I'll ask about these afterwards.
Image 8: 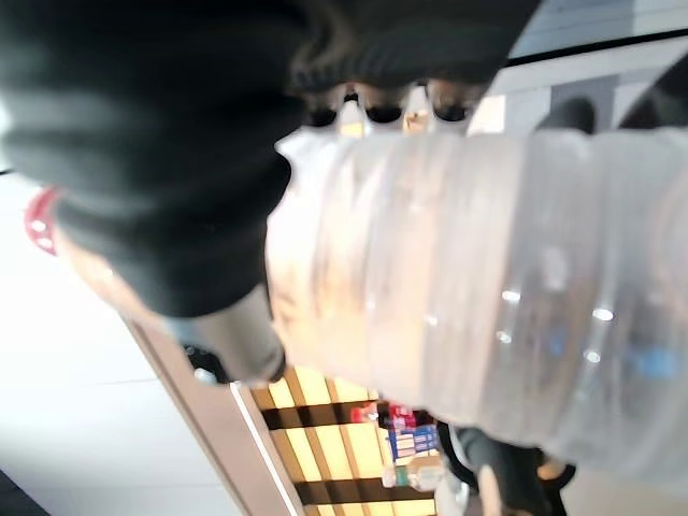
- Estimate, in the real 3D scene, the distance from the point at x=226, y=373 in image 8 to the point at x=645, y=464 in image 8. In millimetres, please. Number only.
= 113
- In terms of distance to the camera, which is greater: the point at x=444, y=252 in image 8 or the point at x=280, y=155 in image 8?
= point at x=444, y=252 in image 8
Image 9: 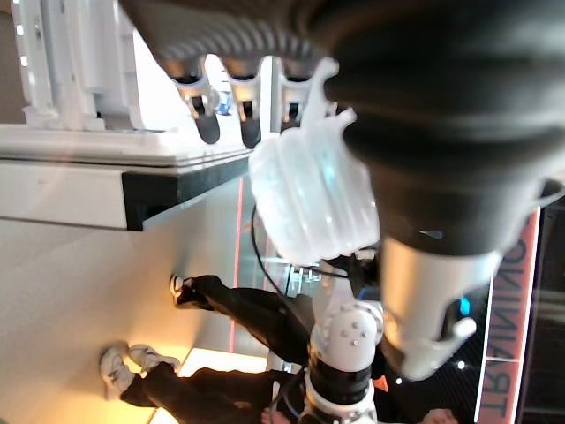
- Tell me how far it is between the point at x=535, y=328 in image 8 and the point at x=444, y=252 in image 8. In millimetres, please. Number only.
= 28
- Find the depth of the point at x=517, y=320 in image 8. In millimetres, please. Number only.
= 83
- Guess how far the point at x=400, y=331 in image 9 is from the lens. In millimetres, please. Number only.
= 111
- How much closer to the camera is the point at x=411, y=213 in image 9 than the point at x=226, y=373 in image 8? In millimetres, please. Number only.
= 23
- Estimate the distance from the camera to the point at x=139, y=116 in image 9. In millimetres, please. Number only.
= 263
